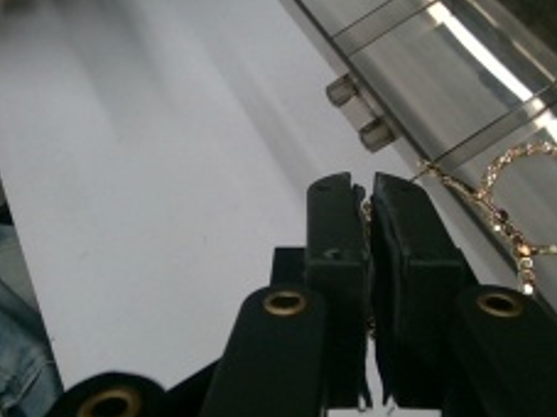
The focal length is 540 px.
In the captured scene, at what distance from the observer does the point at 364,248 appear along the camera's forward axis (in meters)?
0.078

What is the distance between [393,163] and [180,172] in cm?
12.3

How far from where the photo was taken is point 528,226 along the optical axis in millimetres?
252

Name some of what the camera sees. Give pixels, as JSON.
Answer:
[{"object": "gold bracelet", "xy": [538, 199]}]

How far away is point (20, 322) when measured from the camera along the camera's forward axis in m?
0.407

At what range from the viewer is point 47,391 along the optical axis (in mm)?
381

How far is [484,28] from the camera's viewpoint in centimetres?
30.0

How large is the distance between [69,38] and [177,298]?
0.216 meters

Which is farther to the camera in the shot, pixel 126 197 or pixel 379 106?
pixel 126 197

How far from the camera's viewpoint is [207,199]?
0.302 m

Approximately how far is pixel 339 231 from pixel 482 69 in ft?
0.811

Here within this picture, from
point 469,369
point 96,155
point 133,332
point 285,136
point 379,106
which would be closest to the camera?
point 469,369

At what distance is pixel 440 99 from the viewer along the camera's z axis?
0.953 feet

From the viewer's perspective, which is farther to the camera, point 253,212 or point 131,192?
point 131,192

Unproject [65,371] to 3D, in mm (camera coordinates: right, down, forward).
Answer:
(-108, 82, 281)

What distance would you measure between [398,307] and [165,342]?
22.0 cm

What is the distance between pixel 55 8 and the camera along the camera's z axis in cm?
39.6

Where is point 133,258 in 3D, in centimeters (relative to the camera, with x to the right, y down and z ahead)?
(-7.9, 2.7, 29.8)
